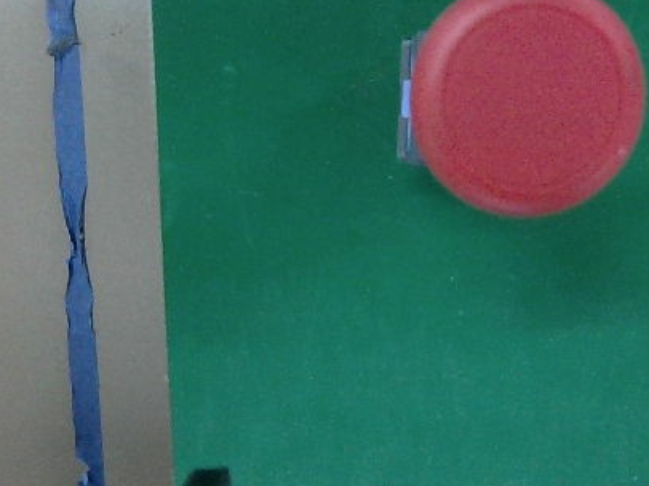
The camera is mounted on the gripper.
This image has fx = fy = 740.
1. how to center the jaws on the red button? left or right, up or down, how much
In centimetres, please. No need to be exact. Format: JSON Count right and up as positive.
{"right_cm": 1, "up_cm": 9}
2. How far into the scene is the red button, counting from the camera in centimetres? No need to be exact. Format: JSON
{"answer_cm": 15}
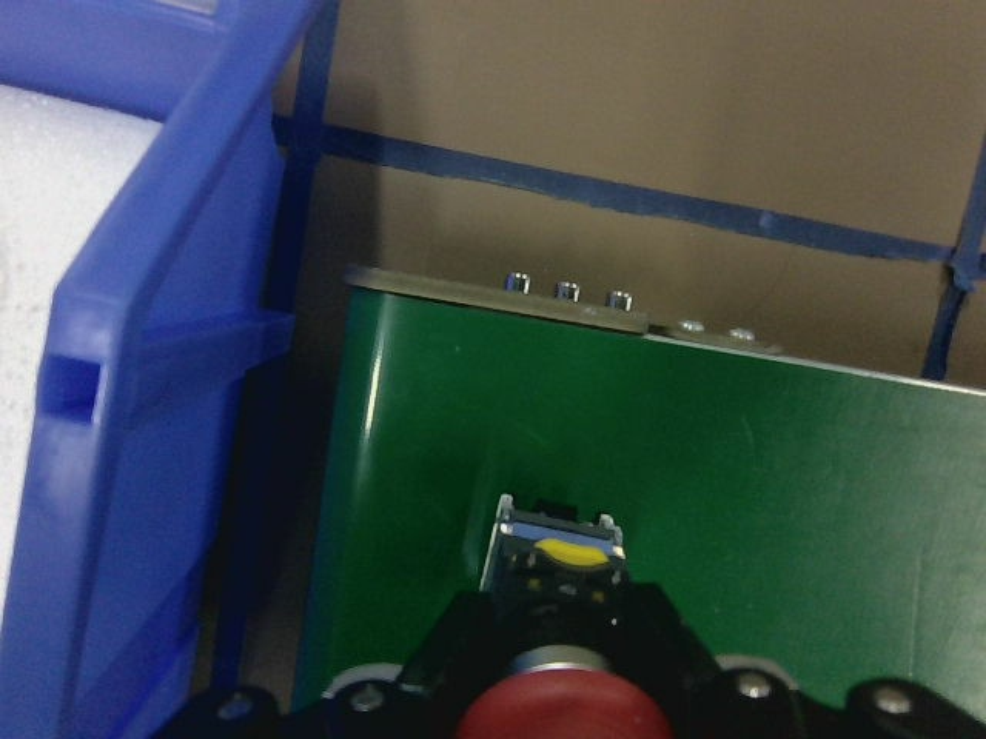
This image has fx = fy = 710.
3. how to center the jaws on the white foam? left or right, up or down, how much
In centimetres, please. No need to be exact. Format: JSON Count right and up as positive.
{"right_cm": -14, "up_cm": 12}
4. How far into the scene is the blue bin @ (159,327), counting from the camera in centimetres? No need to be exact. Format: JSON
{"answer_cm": 15}
